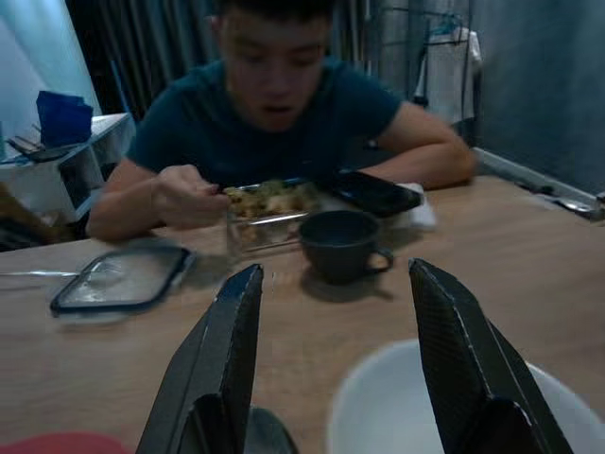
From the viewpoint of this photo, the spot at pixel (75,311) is forty-five centimetres away.
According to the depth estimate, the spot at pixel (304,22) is fifty centimetres from the camera.
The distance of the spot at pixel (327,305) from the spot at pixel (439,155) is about thirty-nine centimetres.
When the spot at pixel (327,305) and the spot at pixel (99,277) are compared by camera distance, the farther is the spot at pixel (99,277).
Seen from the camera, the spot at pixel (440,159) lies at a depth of sixty-seven centimetres.
